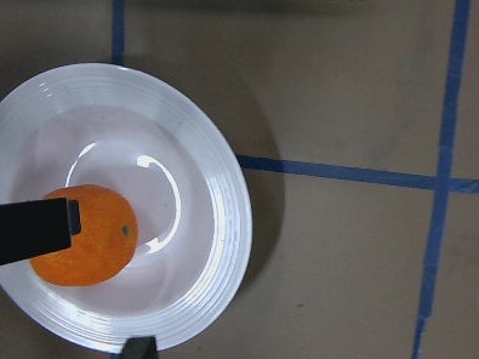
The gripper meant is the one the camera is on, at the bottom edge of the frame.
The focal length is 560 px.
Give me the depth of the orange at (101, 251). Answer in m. 0.377
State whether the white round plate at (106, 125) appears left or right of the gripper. left
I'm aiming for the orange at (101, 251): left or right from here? left
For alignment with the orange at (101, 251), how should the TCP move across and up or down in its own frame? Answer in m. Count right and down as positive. (-0.137, 0.036)
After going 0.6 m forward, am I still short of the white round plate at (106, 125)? no
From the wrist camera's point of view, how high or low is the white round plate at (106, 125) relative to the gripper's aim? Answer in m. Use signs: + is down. -0.045
